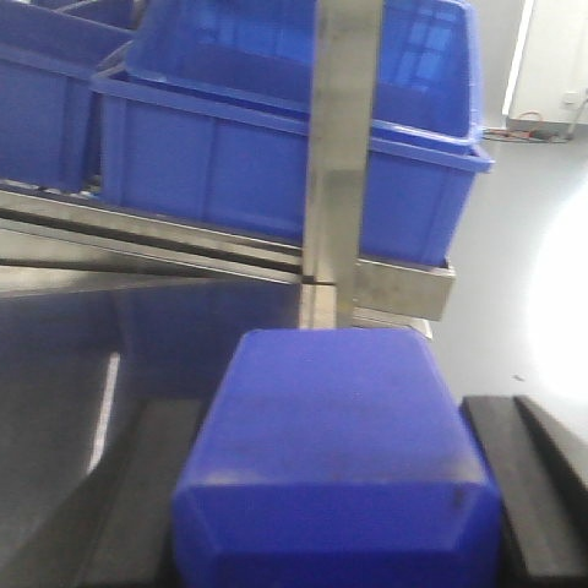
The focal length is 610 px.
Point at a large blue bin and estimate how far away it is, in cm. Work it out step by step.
Pixel: (337, 471)
Opposite edges: (189, 458), (483, 458)
Span in the image = 483 − 189 = 294 px
True span ≈ 4.0 cm
Distance from the camera = focal length × true span ÷ span in the image = 610 × 4.0 ÷ 294 = 8.3 cm
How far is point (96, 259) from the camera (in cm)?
71.9
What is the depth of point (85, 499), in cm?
8.6
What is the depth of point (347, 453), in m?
0.082
